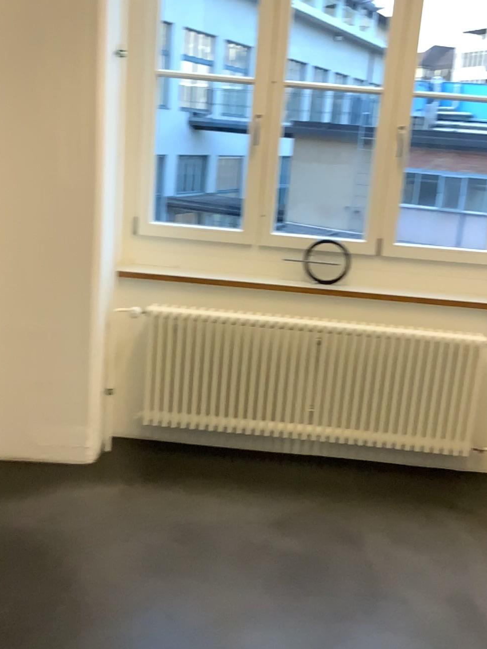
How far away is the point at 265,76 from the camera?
3.85m

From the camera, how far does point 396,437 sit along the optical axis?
390cm

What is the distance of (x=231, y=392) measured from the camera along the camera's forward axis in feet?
12.8

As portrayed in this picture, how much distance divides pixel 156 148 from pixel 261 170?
538mm

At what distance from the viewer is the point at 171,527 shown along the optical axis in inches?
129

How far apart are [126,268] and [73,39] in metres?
1.13

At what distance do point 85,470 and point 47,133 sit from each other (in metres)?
1.53

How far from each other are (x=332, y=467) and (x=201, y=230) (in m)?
1.38

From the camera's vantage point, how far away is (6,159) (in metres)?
3.45

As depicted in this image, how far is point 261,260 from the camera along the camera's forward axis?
4085 millimetres

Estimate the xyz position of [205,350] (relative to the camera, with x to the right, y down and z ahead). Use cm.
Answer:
(-19, 13, 389)

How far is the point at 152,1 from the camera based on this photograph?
3.82 metres

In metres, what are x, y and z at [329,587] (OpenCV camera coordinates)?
(0.31, 0.96, 2.92)

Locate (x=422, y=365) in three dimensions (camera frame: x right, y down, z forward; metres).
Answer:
(0.86, 0.20, 3.80)

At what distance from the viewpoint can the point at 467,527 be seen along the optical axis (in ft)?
11.3

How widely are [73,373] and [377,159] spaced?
1771 millimetres

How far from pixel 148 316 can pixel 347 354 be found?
0.97m

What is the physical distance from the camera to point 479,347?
3791mm
